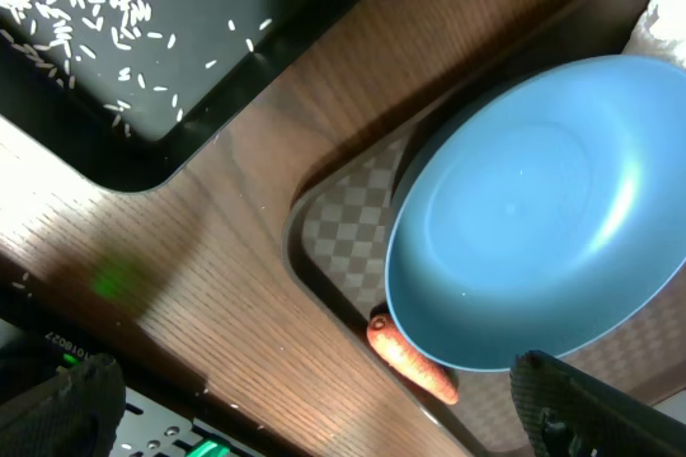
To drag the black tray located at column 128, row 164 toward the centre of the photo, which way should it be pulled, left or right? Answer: Right
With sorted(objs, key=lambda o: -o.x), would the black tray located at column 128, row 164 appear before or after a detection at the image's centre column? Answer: After
